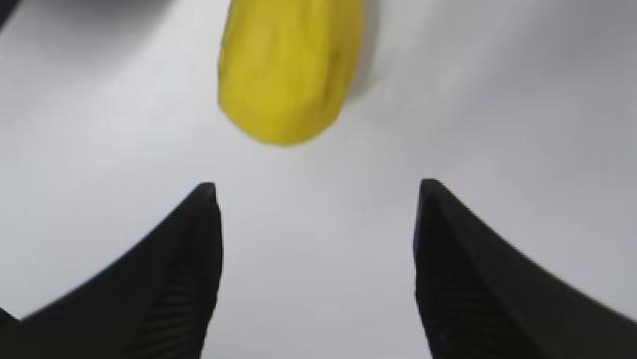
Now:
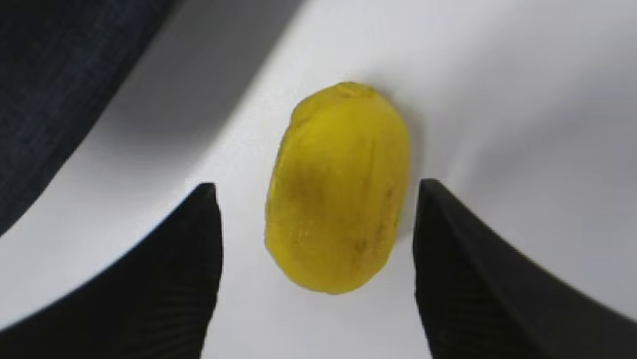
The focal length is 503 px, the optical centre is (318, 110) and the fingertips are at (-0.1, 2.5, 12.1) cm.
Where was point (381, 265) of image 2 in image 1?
[333, 120]
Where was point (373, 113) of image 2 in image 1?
out of view
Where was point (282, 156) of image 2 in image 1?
[226, 28]
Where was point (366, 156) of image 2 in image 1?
[313, 24]
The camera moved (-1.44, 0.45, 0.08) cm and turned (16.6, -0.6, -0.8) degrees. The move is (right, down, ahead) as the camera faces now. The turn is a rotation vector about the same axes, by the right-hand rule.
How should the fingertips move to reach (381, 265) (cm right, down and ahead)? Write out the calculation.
In image 1: (333, 120)
Lens distortion: small
Corrected for the turn = (333, 120) rotated by (-16.6, 0.6, 0.8) degrees = (338, 271)
Disparity in x = 338 - 381 = -43 px
Pixels from centre = 338 - 318 = 20 px
Depth = (focal length · move right - pixels from centre · move ahead) / disparity = (503 · (-1.44) - 20 · 0.08) / (-43) = (-724.32 - 1.6) / (-43) = -725.92 / (-43) = 16.9 cm
Right of the camera = (x - centre x) · depth / focal length = (381 - 318) · 16.9 / 503 = 2.1 cm
Down from the camera = (y - centre y) · depth / focal length = (265 - 110) · 16.9 / 503 = 5.2 cm
Offset = (right, down, depth) - fingertips = (2.1, 5.2, 16.9) - (-0.1, 2.5, 12.1) = (2.2, 2.7, 4.8) cm
Between the fingers? no
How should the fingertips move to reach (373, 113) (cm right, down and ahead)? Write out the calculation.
In image 1: out of view, so can't triangulate
Estimated depth ≈ 15.8 cm
Right of the camera = (x - centre x) · depth / focal length = (373 - 318) · 15.8 / 503 = 1.7 cm
Down from the camera = (y - centre y) · depth / focal length = (113 - 110) · 15.8 / 503 = 0.1 cm
Offset = (right, down, depth) - fingertips = (1.7, 0.1, 15.8) - (-0.1, 2.5, 12.1) = (1.8, -2.4, 3.7) cm
Between the fingers? no
